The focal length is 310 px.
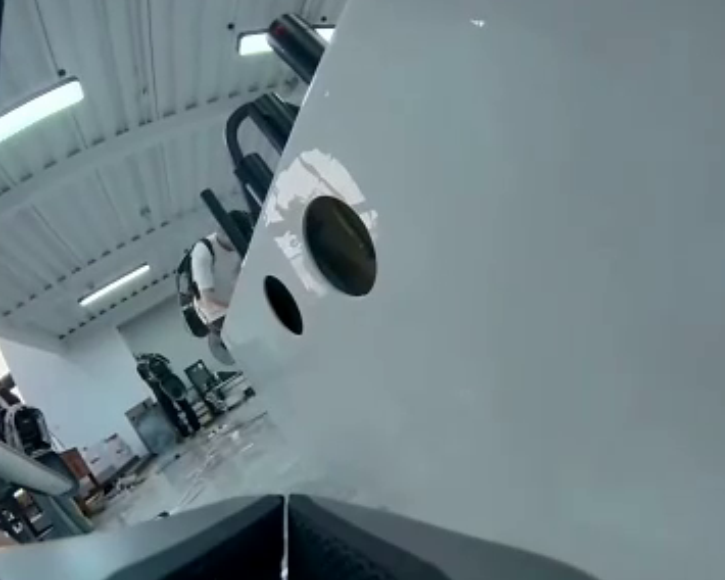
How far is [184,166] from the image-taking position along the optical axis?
11.057 ft

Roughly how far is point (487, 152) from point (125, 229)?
465.9 cm

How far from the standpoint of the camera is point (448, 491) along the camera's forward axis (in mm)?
354

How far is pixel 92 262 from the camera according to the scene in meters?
3.367

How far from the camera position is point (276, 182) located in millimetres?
340

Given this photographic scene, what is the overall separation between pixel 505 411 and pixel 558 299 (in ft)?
0.369

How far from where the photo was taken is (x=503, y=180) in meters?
0.175

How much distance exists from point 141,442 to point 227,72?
17.772 feet

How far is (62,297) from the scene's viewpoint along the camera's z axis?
324.2 cm

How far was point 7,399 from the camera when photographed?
43.47 inches

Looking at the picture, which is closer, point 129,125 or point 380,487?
point 380,487

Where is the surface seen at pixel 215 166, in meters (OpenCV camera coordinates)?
(-1.879, -1.727, 3.791)

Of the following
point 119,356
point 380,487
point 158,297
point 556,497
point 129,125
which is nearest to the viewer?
point 556,497

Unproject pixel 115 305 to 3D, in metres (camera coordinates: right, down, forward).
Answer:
(-4.054, 0.106, 4.118)

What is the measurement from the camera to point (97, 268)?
3.498 m

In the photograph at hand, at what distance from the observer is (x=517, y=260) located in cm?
18.9

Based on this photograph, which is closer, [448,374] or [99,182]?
[448,374]

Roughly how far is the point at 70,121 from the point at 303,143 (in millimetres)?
2999

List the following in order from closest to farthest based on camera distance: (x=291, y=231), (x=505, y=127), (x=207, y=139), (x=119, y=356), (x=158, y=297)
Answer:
(x=505, y=127) → (x=291, y=231) → (x=207, y=139) → (x=119, y=356) → (x=158, y=297)

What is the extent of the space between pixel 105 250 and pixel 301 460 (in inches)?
169.42

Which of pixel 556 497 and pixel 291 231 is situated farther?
pixel 291 231

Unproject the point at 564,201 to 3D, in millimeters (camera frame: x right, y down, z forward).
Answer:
(106, -48, 155)

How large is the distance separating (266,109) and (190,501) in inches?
64.96
